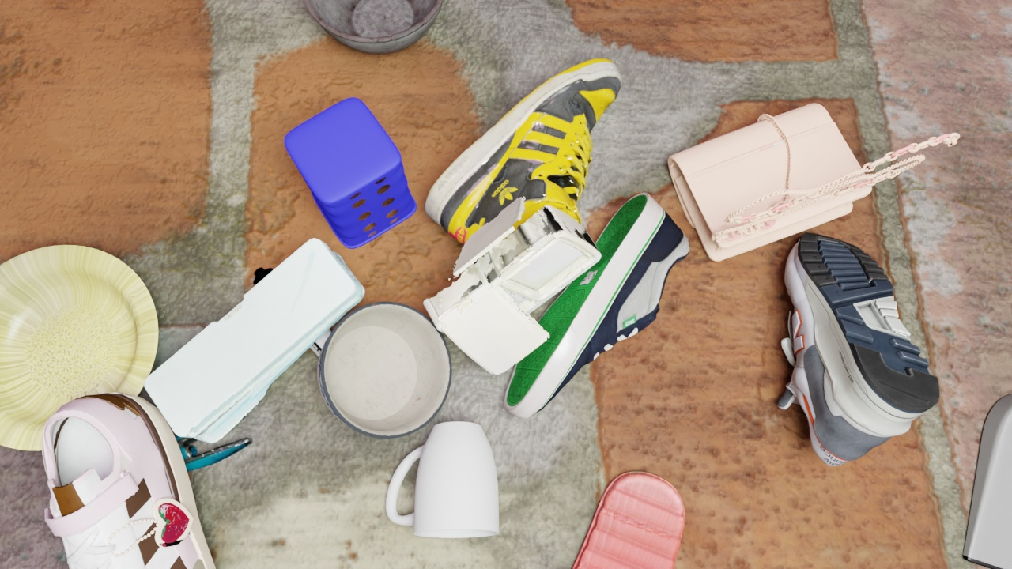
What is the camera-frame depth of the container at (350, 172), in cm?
67.0
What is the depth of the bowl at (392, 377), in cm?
63.8
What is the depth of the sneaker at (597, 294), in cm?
66.0
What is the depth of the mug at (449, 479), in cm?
62.8
